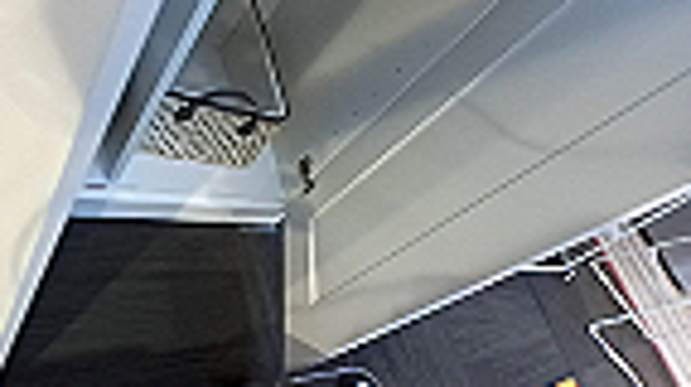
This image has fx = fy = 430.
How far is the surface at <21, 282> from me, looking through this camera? Around 26.5 cm.
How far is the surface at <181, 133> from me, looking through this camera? Around 85.9 cm.
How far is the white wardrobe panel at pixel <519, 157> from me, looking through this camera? Around 57.5 cm.
